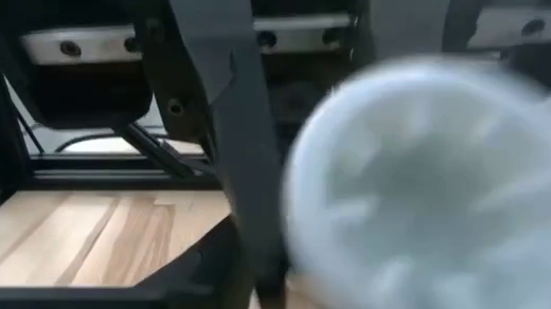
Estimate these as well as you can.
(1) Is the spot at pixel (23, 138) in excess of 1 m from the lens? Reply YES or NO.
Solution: NO
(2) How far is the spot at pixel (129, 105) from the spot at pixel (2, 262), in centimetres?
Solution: My estimate is 32.0 cm.
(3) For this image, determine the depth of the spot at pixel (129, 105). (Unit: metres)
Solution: Around 0.120 m.
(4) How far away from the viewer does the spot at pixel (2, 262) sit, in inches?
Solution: The camera is 12.7 in from the spot at pixel (2, 262).
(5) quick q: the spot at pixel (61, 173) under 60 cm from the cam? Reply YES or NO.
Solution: YES
